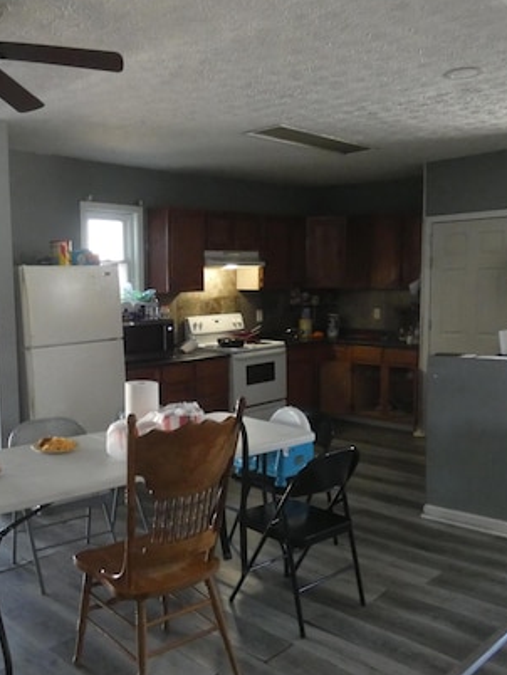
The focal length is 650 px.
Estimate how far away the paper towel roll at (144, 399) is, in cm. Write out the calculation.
Edge pixels: (141, 379), (141, 418)
True size ≈ 18.3 cm
Size in pixels = 418 − 379 = 39 px
Depth = focal length × true size ÷ size in pixels = 650 × 18.3 ÷ 39 = 305.0 cm
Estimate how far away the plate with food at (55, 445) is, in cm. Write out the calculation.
Edge pixels: (33, 445), (77, 445)
True size ≈ 19.8 cm
Size in pixels = 77 − 33 = 44 px
Depth = focal length × true size ÷ size in pixels = 650 × 19.8 ÷ 44 = 292.5 cm
